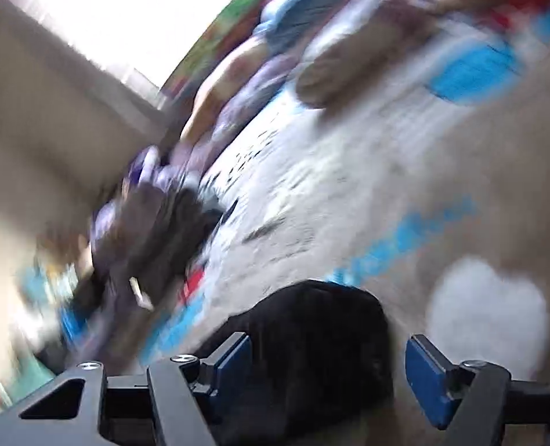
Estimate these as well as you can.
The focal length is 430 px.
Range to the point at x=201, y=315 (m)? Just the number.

0.535

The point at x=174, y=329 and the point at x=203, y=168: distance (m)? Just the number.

1.156

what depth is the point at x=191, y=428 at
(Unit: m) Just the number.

0.066

